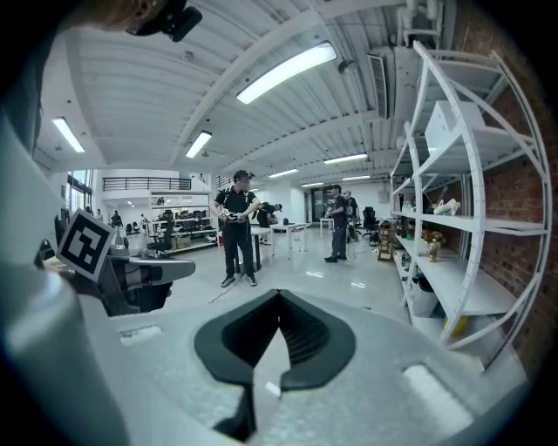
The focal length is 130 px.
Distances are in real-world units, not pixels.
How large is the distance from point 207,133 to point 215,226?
10.148ft

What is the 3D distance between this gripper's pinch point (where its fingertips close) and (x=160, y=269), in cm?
14.9

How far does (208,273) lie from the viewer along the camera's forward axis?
2203 mm

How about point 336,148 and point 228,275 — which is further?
point 336,148

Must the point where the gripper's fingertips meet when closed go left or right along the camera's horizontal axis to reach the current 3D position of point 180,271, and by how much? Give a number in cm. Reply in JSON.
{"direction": "left", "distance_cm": 13.9}

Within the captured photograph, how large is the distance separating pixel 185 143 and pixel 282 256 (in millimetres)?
3400

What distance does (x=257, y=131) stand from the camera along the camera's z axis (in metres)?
2.566

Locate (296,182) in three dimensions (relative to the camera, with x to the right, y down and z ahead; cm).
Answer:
(65.8, -170.5, 515.2)

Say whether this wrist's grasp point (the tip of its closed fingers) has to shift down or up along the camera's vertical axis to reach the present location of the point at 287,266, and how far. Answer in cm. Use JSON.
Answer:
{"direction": "down", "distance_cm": 77.2}

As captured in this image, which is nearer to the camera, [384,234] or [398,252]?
[398,252]

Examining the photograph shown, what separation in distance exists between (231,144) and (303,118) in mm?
1867

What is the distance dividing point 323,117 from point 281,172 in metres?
2.557

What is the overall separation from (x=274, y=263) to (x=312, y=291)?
1.217 meters

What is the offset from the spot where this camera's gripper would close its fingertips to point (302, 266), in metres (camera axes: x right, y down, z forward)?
(0.447, 0.759, 2.396)

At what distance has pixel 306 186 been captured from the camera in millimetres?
5211

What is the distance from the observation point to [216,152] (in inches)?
125.95

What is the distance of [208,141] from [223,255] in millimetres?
2871

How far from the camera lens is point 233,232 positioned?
5.761 ft

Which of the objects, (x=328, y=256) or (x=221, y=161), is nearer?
(x=328, y=256)

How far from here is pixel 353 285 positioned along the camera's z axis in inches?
65.37

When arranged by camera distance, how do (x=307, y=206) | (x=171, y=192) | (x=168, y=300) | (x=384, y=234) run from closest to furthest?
(x=168, y=300) < (x=384, y=234) < (x=171, y=192) < (x=307, y=206)

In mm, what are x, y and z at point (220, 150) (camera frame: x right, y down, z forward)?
(-1649, -2040, 3146)

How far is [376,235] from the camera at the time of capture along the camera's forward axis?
340.8cm

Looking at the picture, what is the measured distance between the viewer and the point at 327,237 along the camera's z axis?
510.4 cm

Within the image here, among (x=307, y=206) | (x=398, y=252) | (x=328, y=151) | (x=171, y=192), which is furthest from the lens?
(x=307, y=206)

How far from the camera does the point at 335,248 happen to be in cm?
257.7

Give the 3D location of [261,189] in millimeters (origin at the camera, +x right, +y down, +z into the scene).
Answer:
(-822, -1499, 5455)
